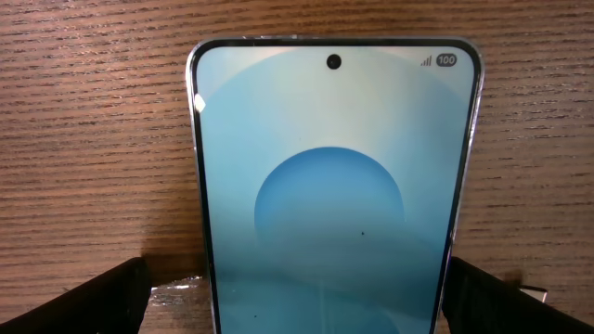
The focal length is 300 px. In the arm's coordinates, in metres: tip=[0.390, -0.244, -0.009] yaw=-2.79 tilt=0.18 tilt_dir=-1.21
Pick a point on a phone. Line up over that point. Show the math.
Phone: pixel (335, 204)
Going straight down, the gripper lands at: (294, 274)
Error right in the image ≈ 0.011 m
Error up in the image ≈ 0.026 m
Image right, in the arm's axes = (cos(yaw), sin(yaw)) = (cos(-2.79), sin(-2.79)) = (-0.939, -0.344)
Image up, in the arm's axes = (-sin(yaw), cos(yaw)) = (0.344, -0.939)
Move = error right * image right + error up * image up = 0.011 * (-0.939, -0.344) + 0.026 * (0.344, -0.939) = (-0.001, -0.028) m
Target = tip + move = (0.390, -0.244) + (-0.001, -0.028) = (0.389, -0.272) m
Length of the move = sqrt((-0.001)^2 + (-0.028)^2) = 0.028 m
Lined up before the move (within 0.02 m)? 0.028 >= 0.02, so no
